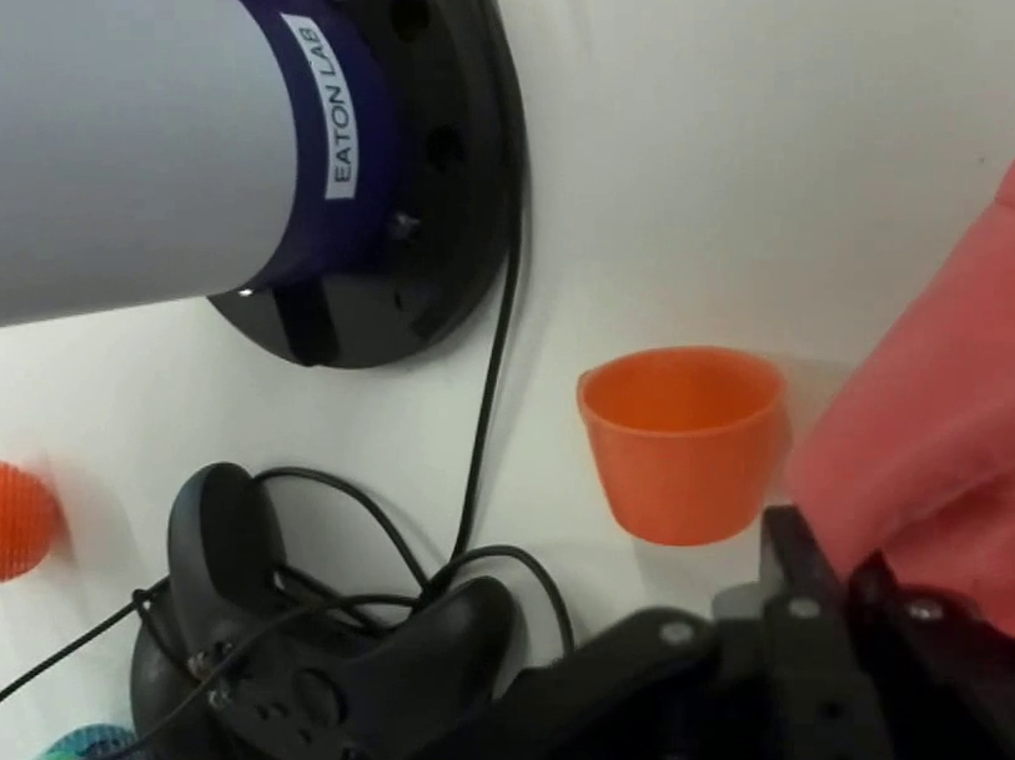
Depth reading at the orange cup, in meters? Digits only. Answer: 0.280
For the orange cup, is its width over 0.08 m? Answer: nope
